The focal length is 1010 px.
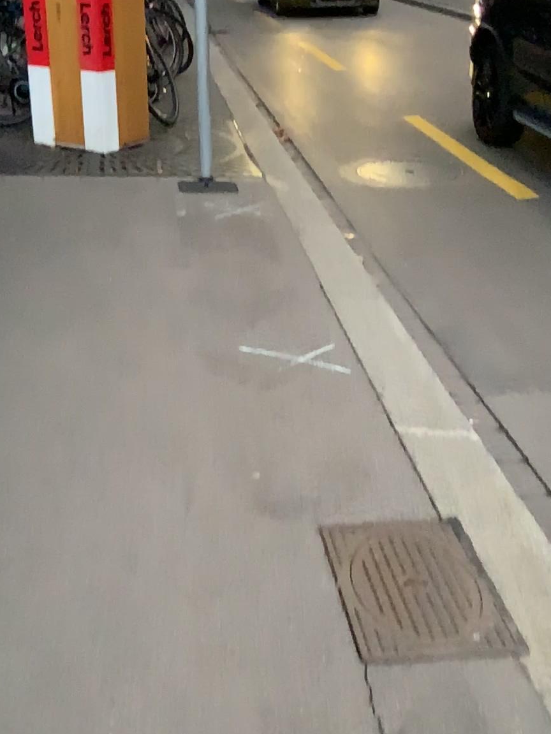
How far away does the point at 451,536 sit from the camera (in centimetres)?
252

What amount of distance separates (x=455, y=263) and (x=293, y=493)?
2426mm

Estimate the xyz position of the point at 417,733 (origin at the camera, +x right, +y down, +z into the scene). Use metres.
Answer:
(0.27, 0.69, 1.87)

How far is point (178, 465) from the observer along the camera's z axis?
2.82m

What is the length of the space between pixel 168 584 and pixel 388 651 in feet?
1.75

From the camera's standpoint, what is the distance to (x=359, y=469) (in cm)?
282

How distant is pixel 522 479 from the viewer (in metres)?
2.97

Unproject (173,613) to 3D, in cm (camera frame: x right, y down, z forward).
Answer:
(-22, 54, 221)

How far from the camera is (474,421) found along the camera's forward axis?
10.9ft

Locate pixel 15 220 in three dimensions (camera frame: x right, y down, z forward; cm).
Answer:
(-126, -71, 505)

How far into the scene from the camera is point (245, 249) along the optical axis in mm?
4755

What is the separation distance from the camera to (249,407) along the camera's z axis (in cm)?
316

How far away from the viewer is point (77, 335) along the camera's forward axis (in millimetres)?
3677

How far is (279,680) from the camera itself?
2.01 metres
